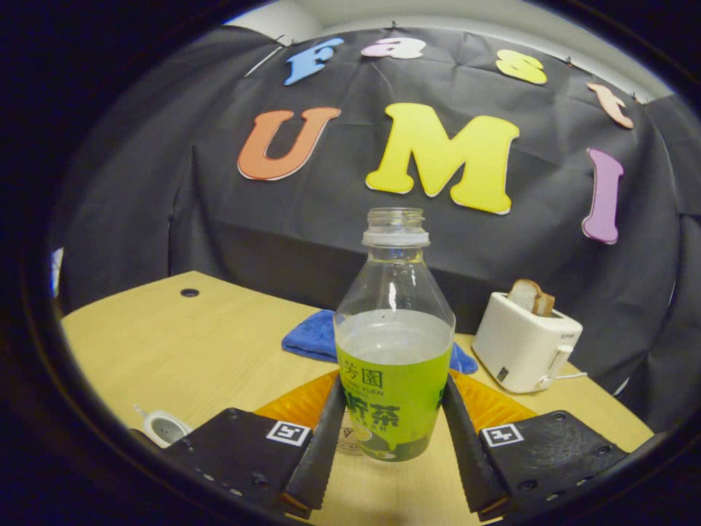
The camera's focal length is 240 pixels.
### Give a pixel on the toaster, and its distance along the optical axis in m.
[526, 342], 0.28 meters

### What's the z-distance of pixel [469, 129] from the camera? Roughly is fine.
0.46 meters

### How far into the scene is pixel [396, 178], counting from the camera? Roughly is fine.
0.54 meters

